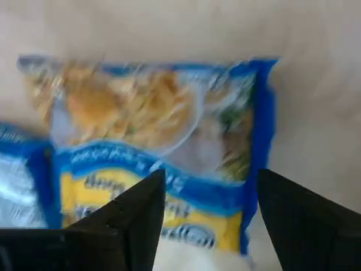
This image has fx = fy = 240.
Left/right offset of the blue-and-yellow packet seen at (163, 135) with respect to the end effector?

Probably 2.1 cm left.

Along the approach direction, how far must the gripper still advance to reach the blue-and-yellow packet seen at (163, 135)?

1.3 cm in the pointing direction.

